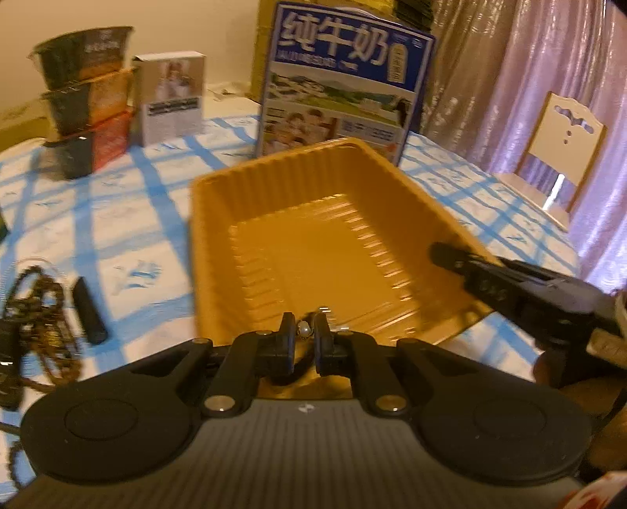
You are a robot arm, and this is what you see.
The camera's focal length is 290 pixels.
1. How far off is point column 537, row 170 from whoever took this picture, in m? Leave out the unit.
1.123
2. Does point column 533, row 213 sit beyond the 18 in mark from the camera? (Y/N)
Y
